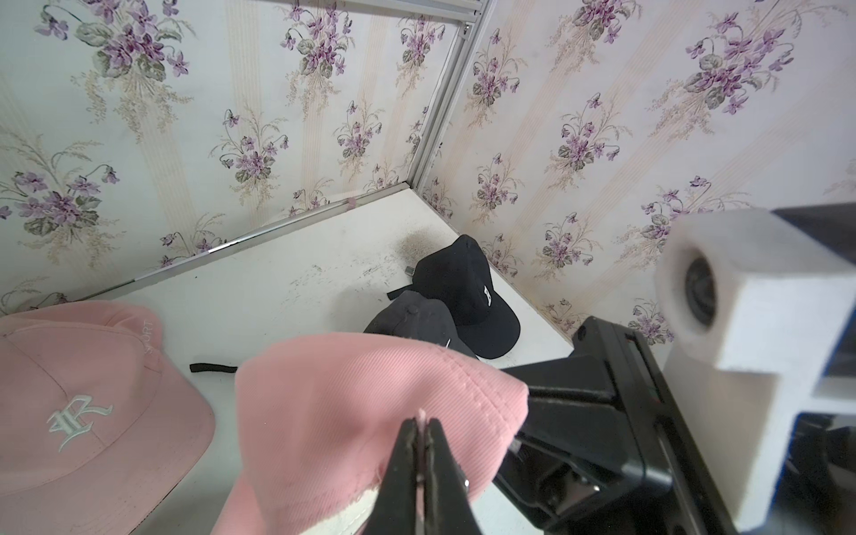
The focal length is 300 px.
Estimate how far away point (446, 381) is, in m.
0.114
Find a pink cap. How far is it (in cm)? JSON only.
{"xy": [108, 424], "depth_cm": 30.7}
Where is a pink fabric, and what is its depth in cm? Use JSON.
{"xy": [328, 393], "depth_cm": 11.4}
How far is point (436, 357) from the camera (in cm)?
12.0
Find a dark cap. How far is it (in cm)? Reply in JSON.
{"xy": [453, 273], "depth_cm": 54.3}
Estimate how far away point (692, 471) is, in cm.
10.2
